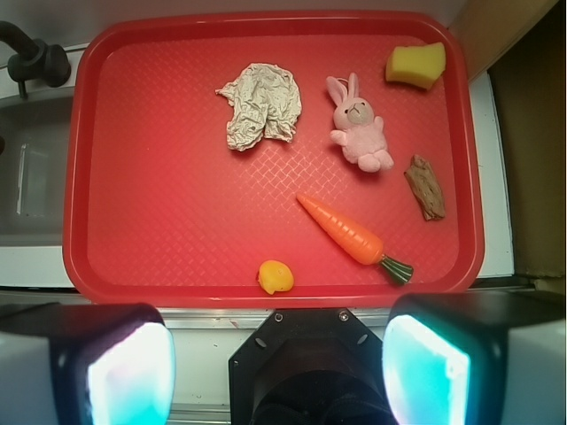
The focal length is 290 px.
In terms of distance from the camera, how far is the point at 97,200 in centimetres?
29.6

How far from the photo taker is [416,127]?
0.294 meters

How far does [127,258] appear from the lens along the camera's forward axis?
0.289 meters

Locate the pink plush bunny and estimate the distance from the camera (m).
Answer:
[360,128], 0.268 m

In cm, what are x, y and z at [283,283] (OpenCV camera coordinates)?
(1.2, 6.0, 26.3)

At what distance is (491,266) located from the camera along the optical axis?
284 mm

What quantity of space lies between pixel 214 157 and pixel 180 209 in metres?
0.063

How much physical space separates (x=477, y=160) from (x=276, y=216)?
221 millimetres

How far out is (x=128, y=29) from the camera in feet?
1.002

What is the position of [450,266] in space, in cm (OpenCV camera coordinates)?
(17.7, 4.9, 27.8)

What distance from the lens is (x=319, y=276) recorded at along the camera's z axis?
280mm

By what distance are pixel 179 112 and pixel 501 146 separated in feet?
1.137

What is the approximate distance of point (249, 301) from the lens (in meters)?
0.268

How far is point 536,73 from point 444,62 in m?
0.086

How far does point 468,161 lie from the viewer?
277mm

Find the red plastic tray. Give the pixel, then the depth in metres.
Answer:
(177,257), 0.287 metres
